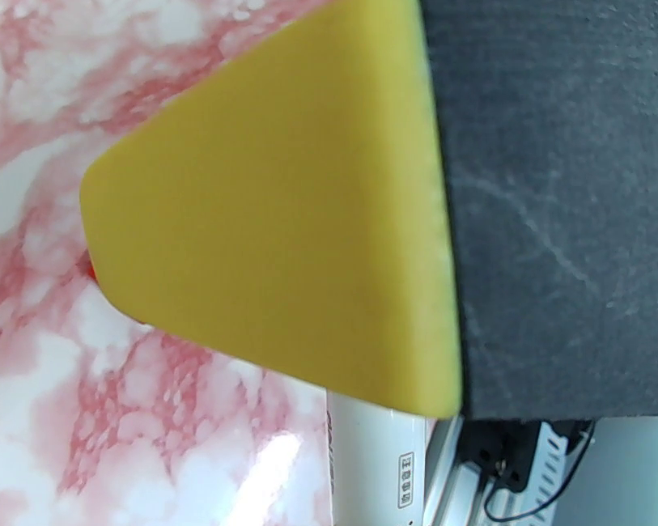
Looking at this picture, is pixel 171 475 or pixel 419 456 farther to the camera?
pixel 171 475

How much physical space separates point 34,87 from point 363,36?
0.970 ft

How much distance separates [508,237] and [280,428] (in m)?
0.258

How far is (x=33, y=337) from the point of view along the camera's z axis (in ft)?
0.734

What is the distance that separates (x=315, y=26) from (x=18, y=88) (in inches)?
11.50

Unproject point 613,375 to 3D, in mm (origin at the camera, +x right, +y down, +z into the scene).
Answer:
(26, 10, 45)

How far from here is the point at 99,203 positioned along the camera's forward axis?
5.2 cm

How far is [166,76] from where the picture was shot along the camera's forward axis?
316 mm

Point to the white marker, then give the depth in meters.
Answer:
(375,460), 0.073 meters

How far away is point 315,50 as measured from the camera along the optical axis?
0.121ft

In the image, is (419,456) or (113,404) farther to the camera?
(113,404)

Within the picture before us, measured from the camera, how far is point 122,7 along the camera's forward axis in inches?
12.30

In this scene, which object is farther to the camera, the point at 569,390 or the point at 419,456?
the point at 419,456

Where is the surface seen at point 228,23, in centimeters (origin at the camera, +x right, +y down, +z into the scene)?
(-7.4, -17.2, 36.0)

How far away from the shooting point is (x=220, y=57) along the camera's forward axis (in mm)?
345

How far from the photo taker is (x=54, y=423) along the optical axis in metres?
0.216

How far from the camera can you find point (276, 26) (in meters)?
0.385

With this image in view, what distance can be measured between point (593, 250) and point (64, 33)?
1.102 ft
